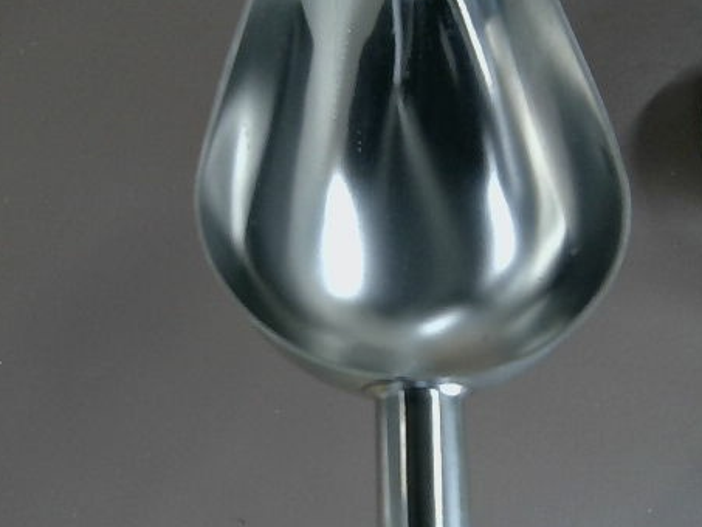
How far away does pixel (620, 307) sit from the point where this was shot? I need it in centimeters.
41.7 centimeters

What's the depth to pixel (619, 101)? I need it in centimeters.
43.1 centimeters

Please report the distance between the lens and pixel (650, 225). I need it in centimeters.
42.3 centimeters

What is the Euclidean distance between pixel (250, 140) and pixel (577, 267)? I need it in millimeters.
58 millimeters

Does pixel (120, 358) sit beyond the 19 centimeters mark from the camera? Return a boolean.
True

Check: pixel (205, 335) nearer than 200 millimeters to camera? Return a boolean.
False

